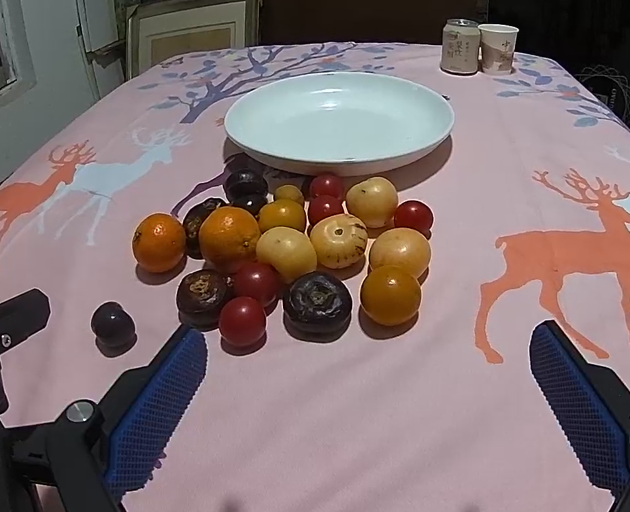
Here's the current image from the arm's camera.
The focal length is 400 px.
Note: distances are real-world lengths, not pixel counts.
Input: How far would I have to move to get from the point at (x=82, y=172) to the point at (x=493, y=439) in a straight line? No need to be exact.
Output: approximately 19 inches
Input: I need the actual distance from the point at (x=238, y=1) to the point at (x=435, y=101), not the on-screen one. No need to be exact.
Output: approximately 50 inches
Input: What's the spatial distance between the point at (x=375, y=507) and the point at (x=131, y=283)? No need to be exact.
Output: approximately 9 inches
